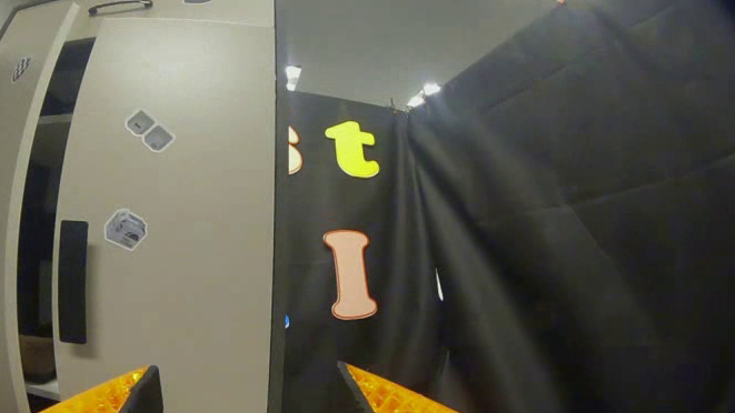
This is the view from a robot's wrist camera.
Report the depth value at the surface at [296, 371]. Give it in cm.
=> Approximately 96.8 centimeters
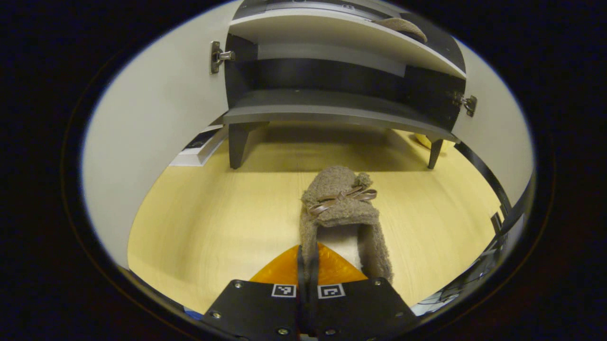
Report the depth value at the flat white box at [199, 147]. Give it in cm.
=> Approximately 27.5 centimeters
